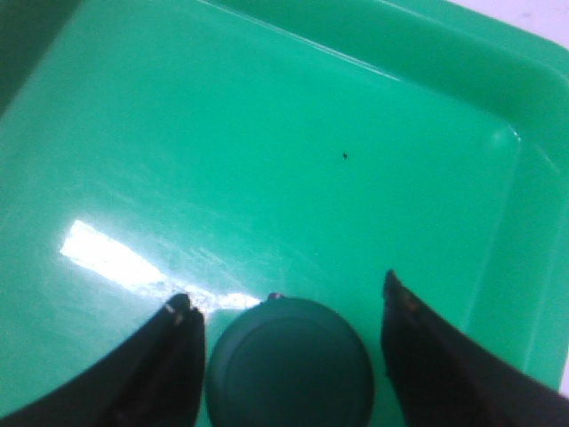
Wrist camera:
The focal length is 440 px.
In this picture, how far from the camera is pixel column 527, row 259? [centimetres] around 17.2 cm
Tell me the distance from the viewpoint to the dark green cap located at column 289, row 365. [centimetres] around 10.2 cm
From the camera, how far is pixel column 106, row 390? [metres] around 0.071 m
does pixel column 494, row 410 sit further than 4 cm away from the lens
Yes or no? yes
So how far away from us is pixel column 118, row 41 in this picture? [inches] around 8.3 in
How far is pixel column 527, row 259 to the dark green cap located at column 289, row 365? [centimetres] around 11.8 cm
